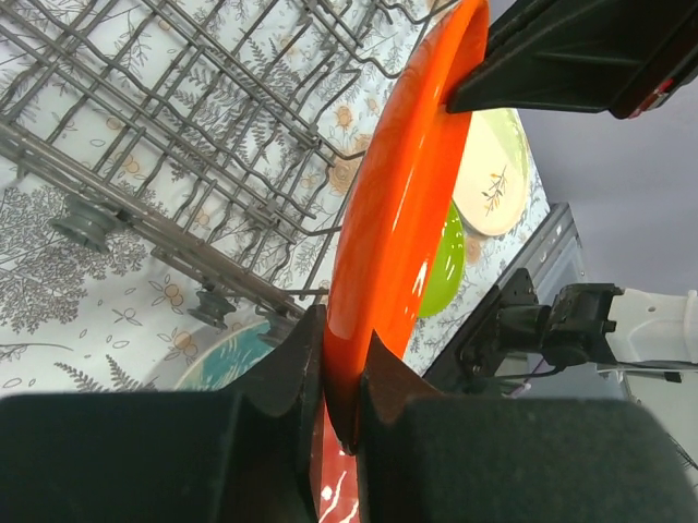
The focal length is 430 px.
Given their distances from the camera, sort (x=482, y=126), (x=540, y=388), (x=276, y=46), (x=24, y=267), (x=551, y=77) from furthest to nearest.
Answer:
(x=540, y=388), (x=482, y=126), (x=276, y=46), (x=24, y=267), (x=551, y=77)

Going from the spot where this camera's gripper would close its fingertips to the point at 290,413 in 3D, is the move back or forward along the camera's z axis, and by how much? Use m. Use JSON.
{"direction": "back", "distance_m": 0.085}

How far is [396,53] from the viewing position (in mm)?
470

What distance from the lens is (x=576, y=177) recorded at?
0.69 metres

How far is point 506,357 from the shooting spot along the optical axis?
57.3 centimetres

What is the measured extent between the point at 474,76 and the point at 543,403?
158mm

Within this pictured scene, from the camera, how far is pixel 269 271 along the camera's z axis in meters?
0.35

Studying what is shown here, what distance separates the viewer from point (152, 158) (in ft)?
0.98

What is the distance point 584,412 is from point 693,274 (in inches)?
32.48

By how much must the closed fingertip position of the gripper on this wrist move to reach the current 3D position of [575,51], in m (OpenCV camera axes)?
(0.094, -0.102, 0.017)

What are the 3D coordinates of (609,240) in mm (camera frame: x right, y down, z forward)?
(452, -43, 713)

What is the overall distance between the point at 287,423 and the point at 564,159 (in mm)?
748

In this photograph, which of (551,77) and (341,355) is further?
(551,77)

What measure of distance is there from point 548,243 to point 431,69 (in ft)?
2.20

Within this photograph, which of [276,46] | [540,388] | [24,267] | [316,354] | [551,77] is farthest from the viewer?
[540,388]

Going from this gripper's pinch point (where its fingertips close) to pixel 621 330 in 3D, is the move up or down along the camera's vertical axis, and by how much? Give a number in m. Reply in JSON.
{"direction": "down", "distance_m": 0.047}

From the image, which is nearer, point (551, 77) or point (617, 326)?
point (551, 77)

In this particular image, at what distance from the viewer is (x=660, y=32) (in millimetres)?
163

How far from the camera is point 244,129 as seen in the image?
34.3 centimetres

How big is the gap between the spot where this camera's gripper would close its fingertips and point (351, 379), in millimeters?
65

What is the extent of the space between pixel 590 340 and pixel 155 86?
0.47m

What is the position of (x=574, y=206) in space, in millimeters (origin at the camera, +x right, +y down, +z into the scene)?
(395, -100, 717)

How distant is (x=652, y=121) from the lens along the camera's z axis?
580mm

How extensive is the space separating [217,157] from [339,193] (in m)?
0.12

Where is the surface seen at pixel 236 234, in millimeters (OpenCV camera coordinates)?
(-82, -24, 337)

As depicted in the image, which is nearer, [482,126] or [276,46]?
[276,46]

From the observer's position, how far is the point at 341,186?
41.2 centimetres
